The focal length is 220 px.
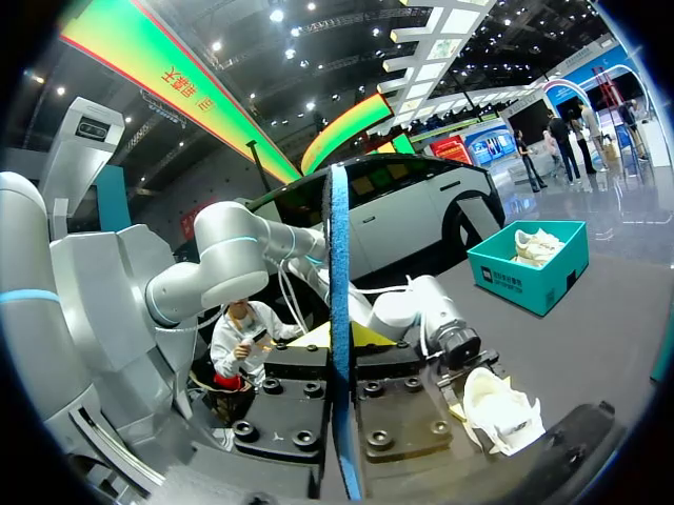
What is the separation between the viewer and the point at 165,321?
36.3 centimetres

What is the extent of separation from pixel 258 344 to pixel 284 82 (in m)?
5.679

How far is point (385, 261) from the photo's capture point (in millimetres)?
2714

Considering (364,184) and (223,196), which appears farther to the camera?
(223,196)

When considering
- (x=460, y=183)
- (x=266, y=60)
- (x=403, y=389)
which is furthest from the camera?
(x=266, y=60)

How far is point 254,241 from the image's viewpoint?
15.84 inches

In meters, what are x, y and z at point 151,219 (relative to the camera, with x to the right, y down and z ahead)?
(-6.077, -0.726, 5.159)

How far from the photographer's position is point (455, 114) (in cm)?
624.5

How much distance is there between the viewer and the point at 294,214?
2.771m

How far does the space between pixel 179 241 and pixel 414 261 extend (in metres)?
6.306

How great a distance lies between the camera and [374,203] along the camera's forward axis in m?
2.625

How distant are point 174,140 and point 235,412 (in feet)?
19.767

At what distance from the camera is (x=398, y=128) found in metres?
6.398

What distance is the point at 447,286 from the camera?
851mm

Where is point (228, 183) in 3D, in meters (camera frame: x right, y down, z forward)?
(-3.302, -1.699, 5.725)

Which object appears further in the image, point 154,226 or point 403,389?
point 154,226

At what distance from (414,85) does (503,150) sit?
3530 mm
